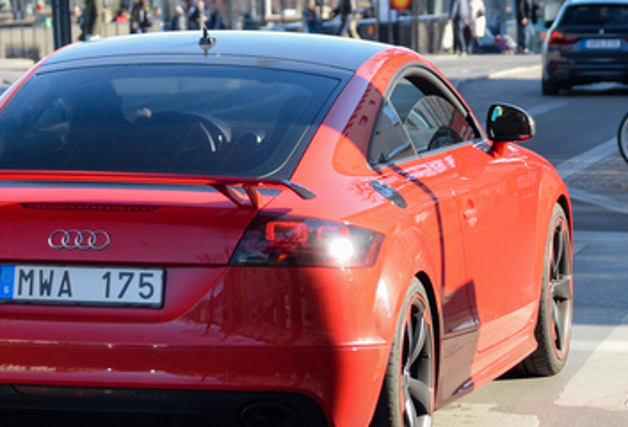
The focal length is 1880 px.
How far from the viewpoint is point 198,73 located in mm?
6065

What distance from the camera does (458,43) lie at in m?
47.7

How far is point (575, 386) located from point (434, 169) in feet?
4.69

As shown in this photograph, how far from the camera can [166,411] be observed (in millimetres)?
5180

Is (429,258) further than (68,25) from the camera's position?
No

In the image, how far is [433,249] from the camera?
5.90 metres

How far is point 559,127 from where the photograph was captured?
23027 mm

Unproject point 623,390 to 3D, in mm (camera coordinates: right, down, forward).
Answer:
(1181, 676, 7225)

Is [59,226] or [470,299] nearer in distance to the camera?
[59,226]

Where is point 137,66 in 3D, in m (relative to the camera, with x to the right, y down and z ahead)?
(-0.58, -0.48, 6.14)

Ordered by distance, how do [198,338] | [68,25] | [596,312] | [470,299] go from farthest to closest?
[68,25] > [596,312] > [470,299] > [198,338]

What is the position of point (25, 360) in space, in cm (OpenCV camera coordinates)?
(-81, 41, 523)

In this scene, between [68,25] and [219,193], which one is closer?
[219,193]

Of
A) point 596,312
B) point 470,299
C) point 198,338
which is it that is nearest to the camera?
point 198,338

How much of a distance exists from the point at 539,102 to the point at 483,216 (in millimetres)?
21769

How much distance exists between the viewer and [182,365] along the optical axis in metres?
5.16

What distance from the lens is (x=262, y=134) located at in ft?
18.7

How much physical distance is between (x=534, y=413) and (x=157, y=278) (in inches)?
83.5

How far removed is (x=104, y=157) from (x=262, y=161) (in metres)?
0.48

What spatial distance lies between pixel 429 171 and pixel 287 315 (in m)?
1.25

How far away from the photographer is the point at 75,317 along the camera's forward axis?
5201mm

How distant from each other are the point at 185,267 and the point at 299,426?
0.56 meters

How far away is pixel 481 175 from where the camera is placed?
673 centimetres
